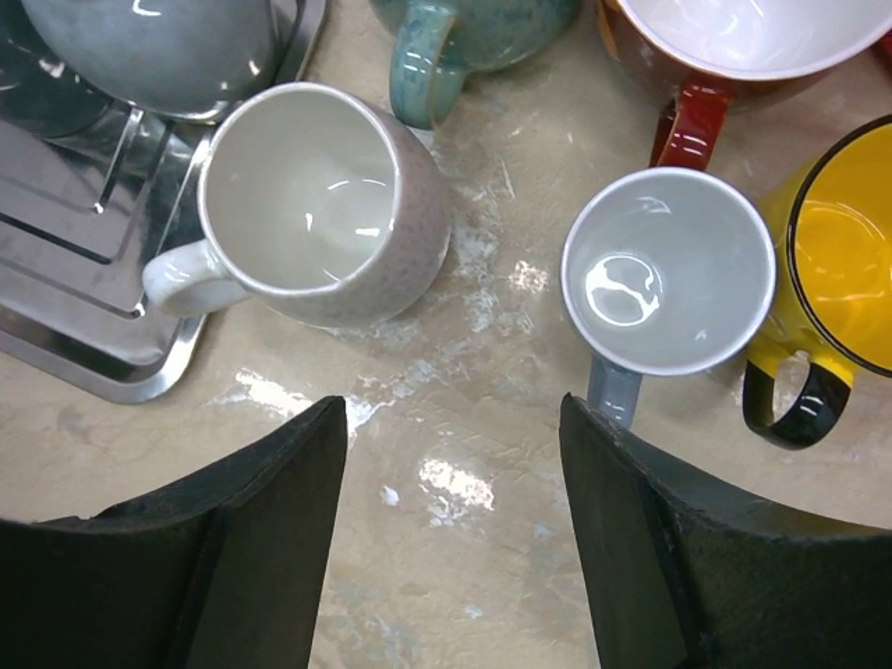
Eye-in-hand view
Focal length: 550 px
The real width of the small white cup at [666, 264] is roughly 2.7 inches.
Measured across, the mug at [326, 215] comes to 3.8 inches.
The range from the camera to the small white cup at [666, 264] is 9.1 inches.
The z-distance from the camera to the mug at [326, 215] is 11.2 inches.
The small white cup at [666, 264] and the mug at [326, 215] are 6.6 inches apart.
